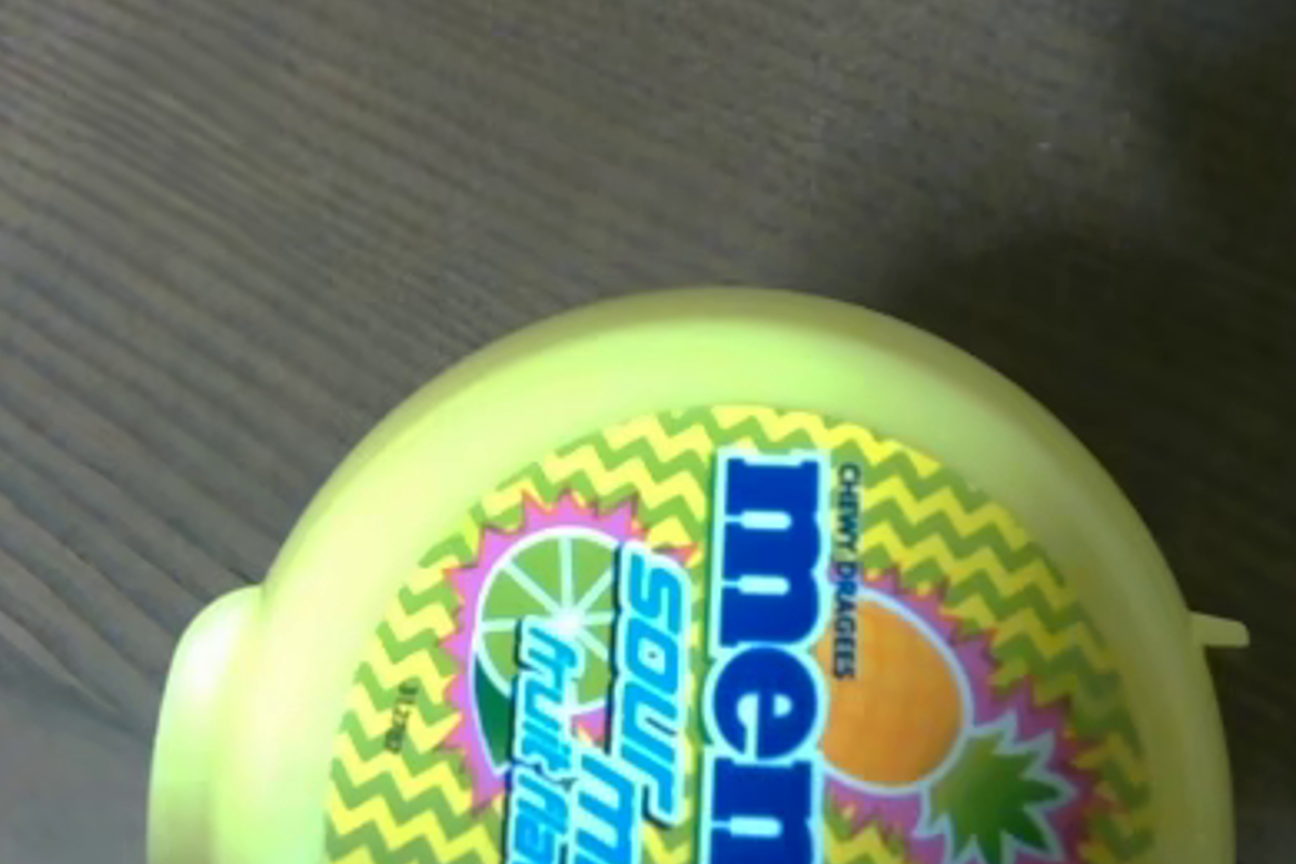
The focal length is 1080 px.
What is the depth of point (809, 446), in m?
0.067
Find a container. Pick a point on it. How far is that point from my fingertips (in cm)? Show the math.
Where the fingertips would meet: pixel (701, 806), depth: about 9.5 cm
Container: pixel (692, 719), depth: about 6.3 cm
Forward = object depth - fingertip depth = 6.3 - 9.5 = -3.2 cm
Right of the fingertips: about 0.0 cm
Down from the fingertips: about -1.7 cm
Straight-line distance = sqrt(forward^2 + right^2 + down^2) = sqrt((-3.2)^2 + 0.0^2 + (-1.7)^2) = 3.6 cm
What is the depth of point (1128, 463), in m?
0.139
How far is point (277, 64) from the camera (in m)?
0.174
